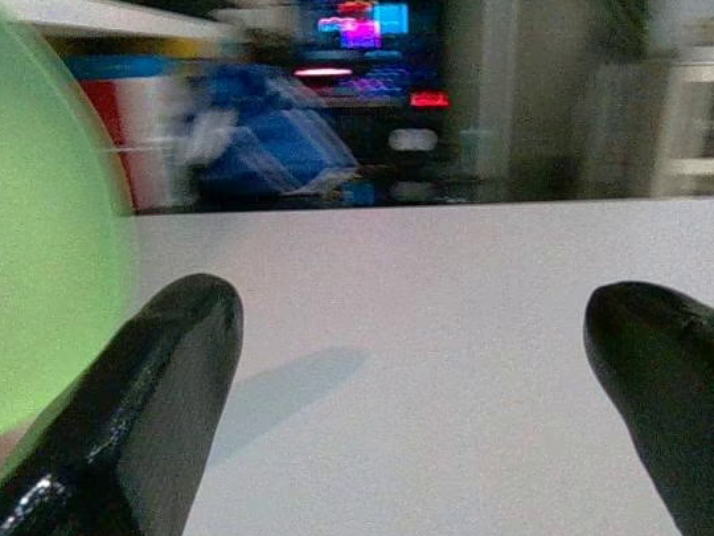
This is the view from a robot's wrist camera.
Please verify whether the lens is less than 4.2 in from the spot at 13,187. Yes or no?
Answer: No.
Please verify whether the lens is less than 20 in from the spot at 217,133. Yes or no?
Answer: No.
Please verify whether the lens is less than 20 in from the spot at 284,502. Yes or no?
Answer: Yes.
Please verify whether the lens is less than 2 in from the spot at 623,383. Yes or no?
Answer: No.
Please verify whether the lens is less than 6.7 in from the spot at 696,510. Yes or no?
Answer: Yes.
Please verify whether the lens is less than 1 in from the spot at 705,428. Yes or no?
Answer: No.
